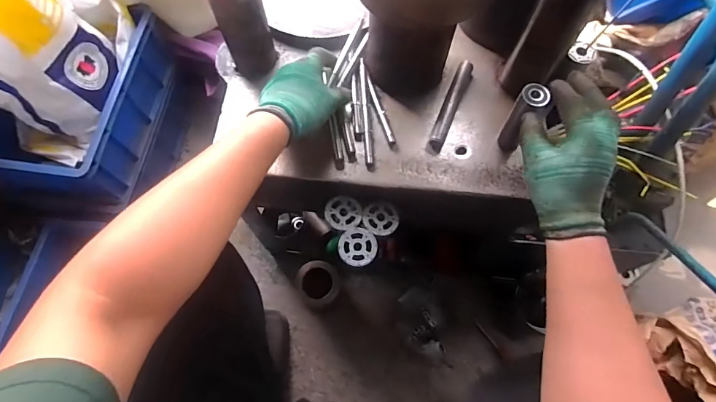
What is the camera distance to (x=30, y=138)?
2.887 feet

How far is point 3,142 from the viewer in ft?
2.745

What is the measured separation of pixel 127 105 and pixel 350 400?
749 mm

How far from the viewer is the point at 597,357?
36.9 cm

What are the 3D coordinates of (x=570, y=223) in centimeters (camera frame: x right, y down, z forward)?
(21.1, 2.3, 40.6)

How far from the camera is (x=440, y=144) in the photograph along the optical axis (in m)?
0.552

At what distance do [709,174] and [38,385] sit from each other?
1.354m

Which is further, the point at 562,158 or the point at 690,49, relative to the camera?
the point at 690,49

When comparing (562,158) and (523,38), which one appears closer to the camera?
(562,158)

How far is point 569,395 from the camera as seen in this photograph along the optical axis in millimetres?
379

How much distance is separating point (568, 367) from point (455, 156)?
0.941 feet

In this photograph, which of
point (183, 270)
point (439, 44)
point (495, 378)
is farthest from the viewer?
point (439, 44)

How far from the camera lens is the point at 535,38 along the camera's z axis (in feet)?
1.667

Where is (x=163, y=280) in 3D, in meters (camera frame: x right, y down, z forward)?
(-0.171, 0.070, 0.359)

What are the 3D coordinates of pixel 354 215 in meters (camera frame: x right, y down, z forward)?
(-0.005, 0.021, 0.569)

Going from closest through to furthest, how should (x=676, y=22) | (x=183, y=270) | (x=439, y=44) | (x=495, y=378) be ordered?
1. (x=183, y=270)
2. (x=495, y=378)
3. (x=439, y=44)
4. (x=676, y=22)

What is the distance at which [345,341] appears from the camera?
87.0 cm

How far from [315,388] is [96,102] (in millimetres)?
733

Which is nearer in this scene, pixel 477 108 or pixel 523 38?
pixel 523 38

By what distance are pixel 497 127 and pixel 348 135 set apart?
209 mm

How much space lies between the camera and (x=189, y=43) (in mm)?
916

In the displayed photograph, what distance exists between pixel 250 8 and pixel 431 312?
0.697 m

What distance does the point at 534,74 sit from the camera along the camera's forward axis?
551 millimetres
